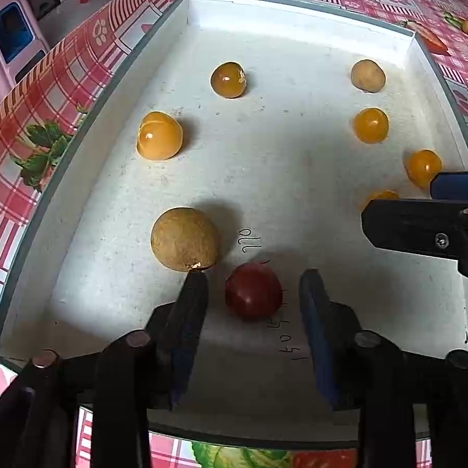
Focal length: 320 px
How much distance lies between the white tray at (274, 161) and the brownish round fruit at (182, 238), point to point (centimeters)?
7.5 cm

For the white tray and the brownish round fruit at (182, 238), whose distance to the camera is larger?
the white tray

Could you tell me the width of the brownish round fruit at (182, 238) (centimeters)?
2.6 cm

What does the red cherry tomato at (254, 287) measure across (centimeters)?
2.1 cm

